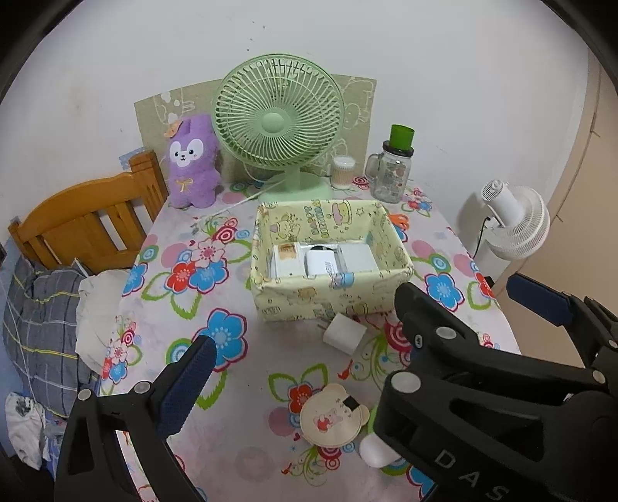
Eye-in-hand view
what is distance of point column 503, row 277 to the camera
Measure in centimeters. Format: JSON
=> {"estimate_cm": 110.0}
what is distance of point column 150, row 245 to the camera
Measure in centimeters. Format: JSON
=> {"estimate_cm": 42.6}
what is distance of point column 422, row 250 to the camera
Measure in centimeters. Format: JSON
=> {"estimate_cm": 43.6}
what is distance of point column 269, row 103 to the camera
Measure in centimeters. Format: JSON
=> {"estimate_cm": 27.7}
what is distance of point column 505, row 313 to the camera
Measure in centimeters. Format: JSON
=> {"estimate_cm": 110.3}
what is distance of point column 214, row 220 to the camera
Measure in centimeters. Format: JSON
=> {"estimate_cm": 47.9}
